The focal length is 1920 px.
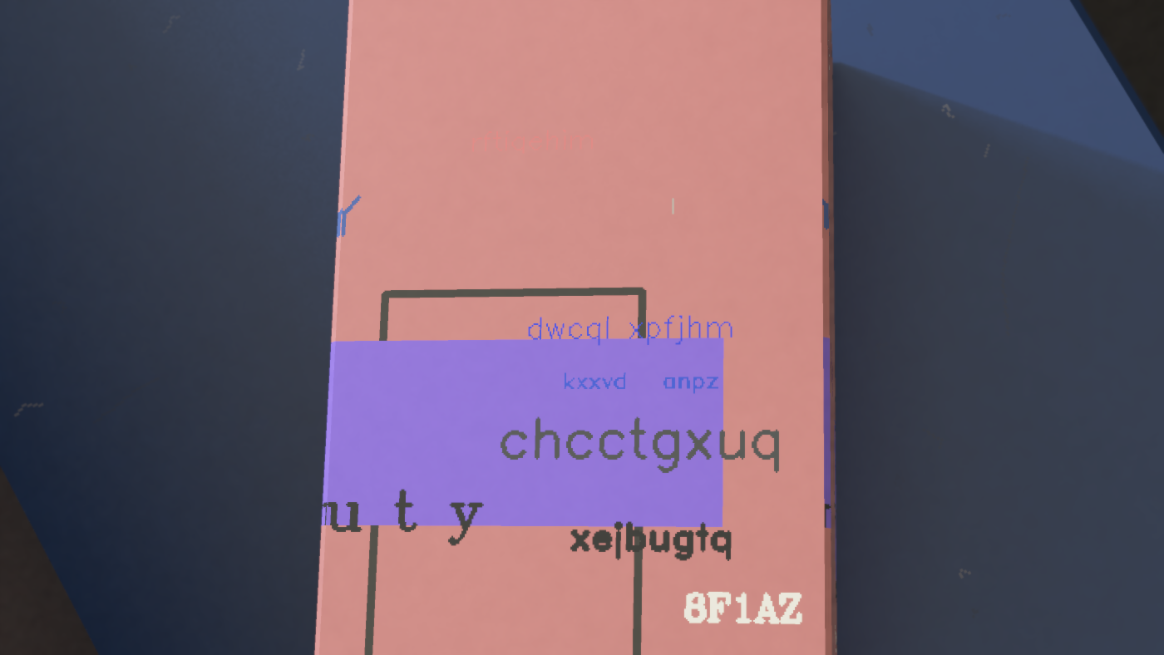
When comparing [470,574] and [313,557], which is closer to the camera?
[470,574]

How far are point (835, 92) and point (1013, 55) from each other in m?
0.03

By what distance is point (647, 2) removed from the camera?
256mm

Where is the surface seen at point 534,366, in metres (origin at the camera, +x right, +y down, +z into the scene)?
(-0.006, 0.005, 0.247)

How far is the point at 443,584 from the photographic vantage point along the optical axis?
0.24 m

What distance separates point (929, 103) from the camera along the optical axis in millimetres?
328

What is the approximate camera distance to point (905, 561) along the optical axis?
31.1 centimetres

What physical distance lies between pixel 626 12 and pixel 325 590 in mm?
86

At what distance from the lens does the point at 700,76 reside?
0.829ft

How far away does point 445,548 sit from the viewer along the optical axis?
0.798 feet

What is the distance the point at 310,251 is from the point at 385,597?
0.11 m

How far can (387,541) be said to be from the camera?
244mm

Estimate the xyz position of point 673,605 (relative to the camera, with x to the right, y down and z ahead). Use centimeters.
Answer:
(1.1, 3.4, 23.8)

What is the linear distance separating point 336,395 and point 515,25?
55mm

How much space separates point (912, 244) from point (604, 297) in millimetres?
92

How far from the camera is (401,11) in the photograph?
0.26 metres

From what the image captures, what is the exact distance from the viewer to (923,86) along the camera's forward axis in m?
0.33

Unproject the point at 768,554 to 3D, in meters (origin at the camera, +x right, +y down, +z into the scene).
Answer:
(0.023, 0.028, 0.237)

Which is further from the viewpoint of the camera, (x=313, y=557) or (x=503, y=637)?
(x=313, y=557)

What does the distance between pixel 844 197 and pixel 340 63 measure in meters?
0.09

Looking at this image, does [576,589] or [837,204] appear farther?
[837,204]
